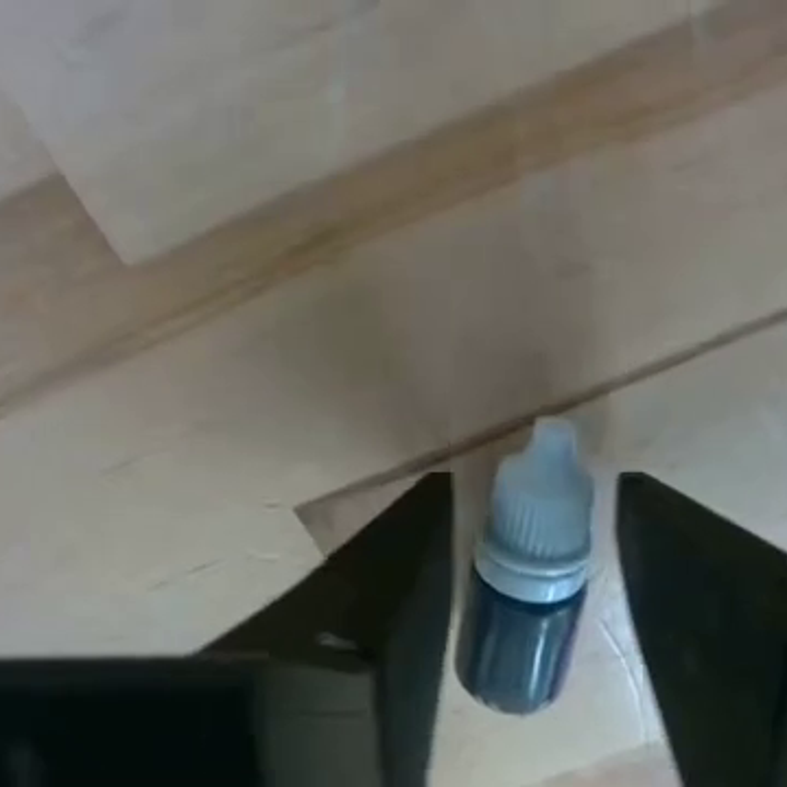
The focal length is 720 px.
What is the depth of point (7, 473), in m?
0.10
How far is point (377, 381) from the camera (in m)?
0.10
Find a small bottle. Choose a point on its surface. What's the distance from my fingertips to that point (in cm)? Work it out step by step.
Where the fingertips would meet: at (550, 512), depth ~ 10.9 cm
Small bottle: at (532, 565), depth ~ 10.2 cm
Ahead = object depth - fingertip depth = 10.2 - 10.9 = -0.7 cm
Right of the fingertips ~ -0.3 cm
Down from the fingertips ~ 0.6 cm
Distance = sqrt(ahead**2 + right**2 + down**2) = sqrt((-0.7)**2 + (-0.3)**2 + 0.6**2) = 1.0 cm
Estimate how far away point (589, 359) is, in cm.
10.6
